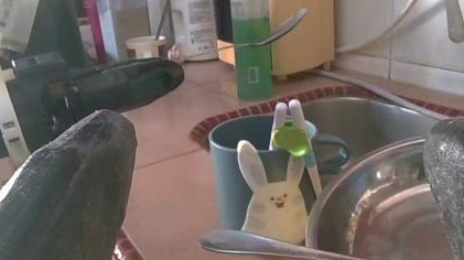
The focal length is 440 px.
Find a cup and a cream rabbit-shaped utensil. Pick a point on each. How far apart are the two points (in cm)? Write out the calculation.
Cup: pixel (142, 47), depth: about 81.6 cm
Cream rabbit-shaped utensil: pixel (277, 214), depth: about 32.6 cm
Difference across the image: about 29.2 cm
Depth difference = 81.6 - 32.6 = 49.0 cm
Distance = sqrt(difference across the image^2 + depth difference^2) = sqrt(29.2^2 + 49.0^2) = 57.0 cm
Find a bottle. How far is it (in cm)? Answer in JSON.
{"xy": [249, 4], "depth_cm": 70.1}
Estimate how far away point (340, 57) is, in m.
0.903
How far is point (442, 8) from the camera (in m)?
0.697
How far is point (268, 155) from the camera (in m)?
0.312
